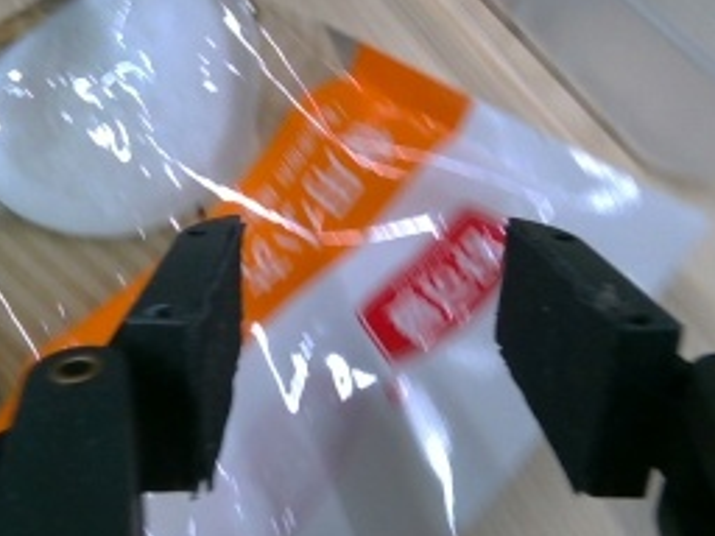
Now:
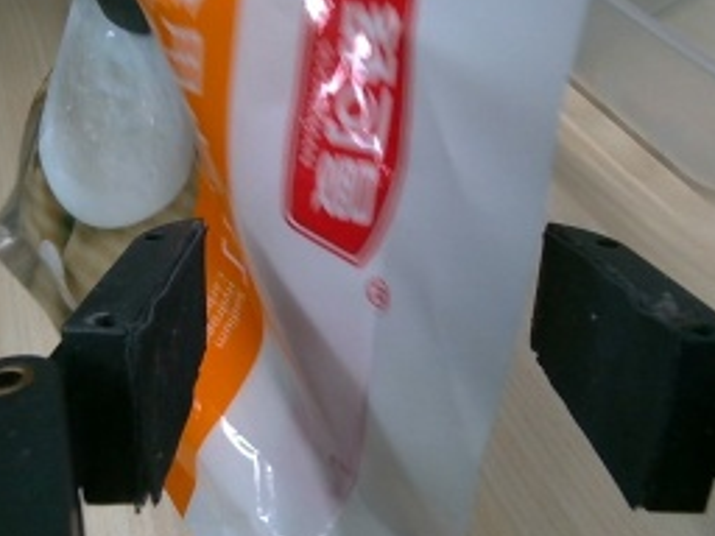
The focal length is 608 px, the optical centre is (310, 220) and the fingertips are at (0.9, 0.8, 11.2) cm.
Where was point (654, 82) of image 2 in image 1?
[619, 54]
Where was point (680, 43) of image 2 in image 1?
[653, 15]
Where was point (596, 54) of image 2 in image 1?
[556, 15]
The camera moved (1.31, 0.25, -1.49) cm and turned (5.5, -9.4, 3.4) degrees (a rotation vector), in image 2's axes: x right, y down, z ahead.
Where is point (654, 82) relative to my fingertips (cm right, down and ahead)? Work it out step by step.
In image 1: (619, 54)
Lens distortion: small
Without the rotation = (619, 54) rotated by (-5.5, 9.4, -3.4) degrees = (737, 79)
Parallax in x = 737 - 654 = 83 px
Pixels from centre = 737 - 310 = 427 px
Depth = (focal length × move right - pixels from centre × move ahead) / parallax = (608 × 1.31 - 427 × (-1.49)) / 83 = (796.48 - (-636.23)) / 83 = 1432.71 / 83 = 17.3 cm
Right of the camera = (x - centre x) × depth / focal length = (654 - 310) × 17.3 / 608 = 9.8 cm
Down from the camera = (y - centre y) × depth / focal length = (82 - 220) × 17.3 / 608 = -3.9 cm
From the fingertips = (right, down, depth) - fingertips = (9.8, -3.9, 17.3) - (0.9, 0.8, 11.2) = (8.9, -4.7, 6.1) cm
Is that point where the fingertips would close? no
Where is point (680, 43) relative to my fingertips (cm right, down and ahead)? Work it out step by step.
In image 1: (653, 15)
Lens distortion: small
Without the rotation = (653, 15) rotated by (-5.5, 9.4, -3.4) degrees = (773, 35)
Parallax in x = 773 - 680 = 93 px
Pixels from centre = 773 - 310 = 463 px
Depth = (focal length × move right - pixels from centre × move ahead) / parallax = (608 × 1.31 - 463 × (-1.49)) / 93 = (796.48 - (-689.87)) / 93 = 1486.35 / 93 = 16.0 cm
Right of the camera = (x - centre x) × depth / focal length = (680 - 310) × 16.0 / 608 = 9.7 cm
Down from the camera = (y - centre y) × depth / focal length = (43 - 220) × 16.0 / 608 = -4.7 cm
From the fingertips = (right, down, depth) - fingertips = (9.7, -4.7, 16.0) - (0.9, 0.8, 11.2) = (8.8, -5.5, 4.8) cm
Is that point where the fingertips would close? no
